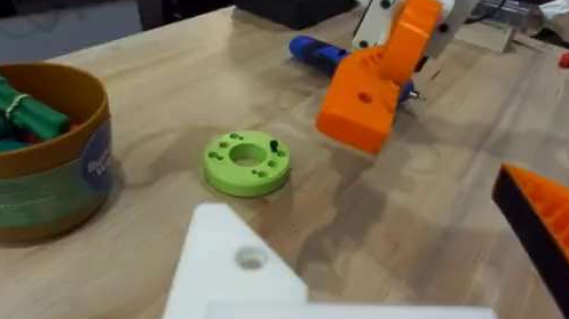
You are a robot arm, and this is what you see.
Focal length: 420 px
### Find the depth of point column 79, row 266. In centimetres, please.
About 33.4 cm

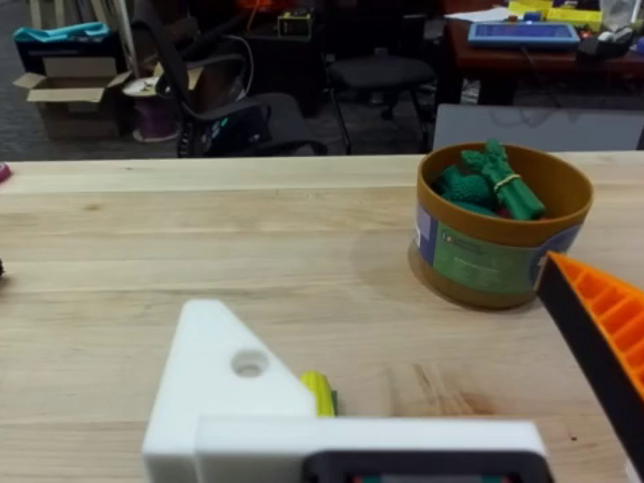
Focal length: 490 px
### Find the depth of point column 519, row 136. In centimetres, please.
About 159.0 cm

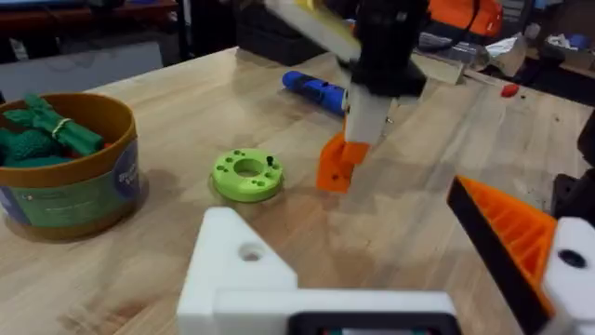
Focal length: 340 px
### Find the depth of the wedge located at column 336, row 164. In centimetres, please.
About 38.4 cm

